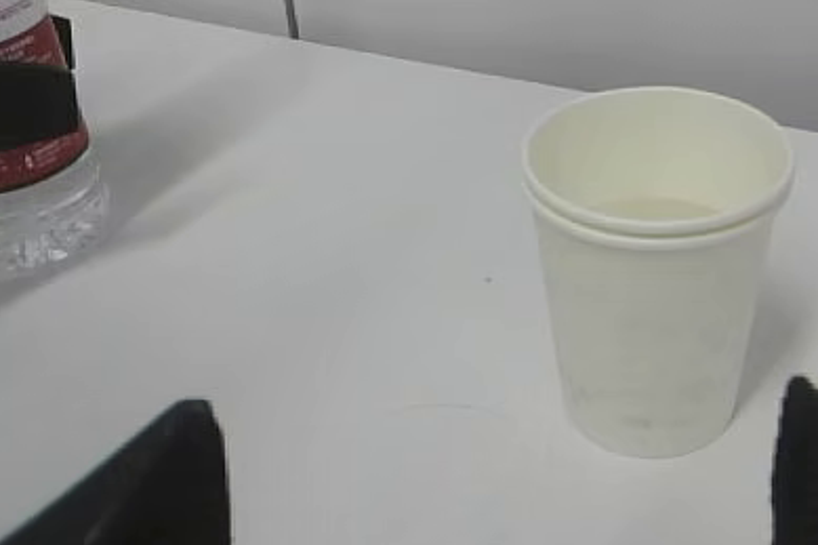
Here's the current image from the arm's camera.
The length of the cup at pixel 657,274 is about 10.3 centimeters.
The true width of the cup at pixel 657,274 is 5.8 centimeters.
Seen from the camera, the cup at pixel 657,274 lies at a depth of 25.5 centimeters.
